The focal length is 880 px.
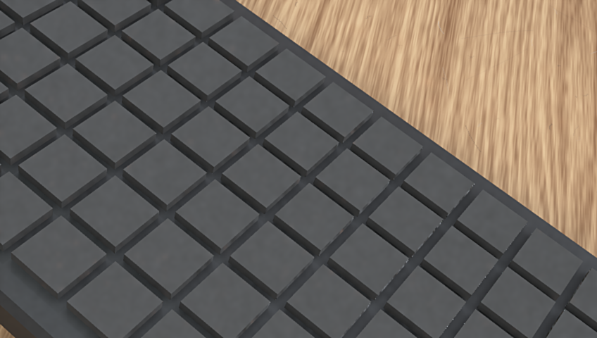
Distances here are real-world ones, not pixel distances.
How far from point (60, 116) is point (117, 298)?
0.06 m

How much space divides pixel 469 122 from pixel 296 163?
0.08 meters

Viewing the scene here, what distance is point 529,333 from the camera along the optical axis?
0.23 meters

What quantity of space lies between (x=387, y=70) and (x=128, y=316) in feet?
0.47

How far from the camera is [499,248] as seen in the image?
0.815 feet

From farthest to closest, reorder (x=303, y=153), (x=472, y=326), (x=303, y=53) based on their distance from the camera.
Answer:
(x=303, y=53), (x=303, y=153), (x=472, y=326)

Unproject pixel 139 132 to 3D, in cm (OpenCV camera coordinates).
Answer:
(-4.4, -1.0, 24.4)

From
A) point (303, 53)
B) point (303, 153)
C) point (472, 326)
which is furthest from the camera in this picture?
point (303, 53)

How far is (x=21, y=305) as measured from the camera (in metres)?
0.21

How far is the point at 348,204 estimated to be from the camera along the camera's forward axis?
0.810 feet

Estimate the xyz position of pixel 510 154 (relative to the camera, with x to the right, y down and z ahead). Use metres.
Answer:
(0.072, -0.005, 0.298)

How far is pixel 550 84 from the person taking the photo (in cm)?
32.6

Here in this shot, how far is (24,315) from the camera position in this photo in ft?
0.68

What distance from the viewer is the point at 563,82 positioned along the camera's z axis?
328 millimetres

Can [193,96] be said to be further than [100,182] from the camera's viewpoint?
Yes

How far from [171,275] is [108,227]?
0.02 m

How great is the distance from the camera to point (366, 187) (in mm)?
251

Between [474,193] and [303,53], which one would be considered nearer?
[474,193]

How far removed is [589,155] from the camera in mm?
307

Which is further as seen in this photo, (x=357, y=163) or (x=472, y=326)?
(x=357, y=163)

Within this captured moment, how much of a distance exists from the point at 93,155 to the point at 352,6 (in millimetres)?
129

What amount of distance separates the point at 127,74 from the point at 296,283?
81mm

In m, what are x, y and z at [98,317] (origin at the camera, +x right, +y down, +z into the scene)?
(-0.047, 0.035, 0.207)
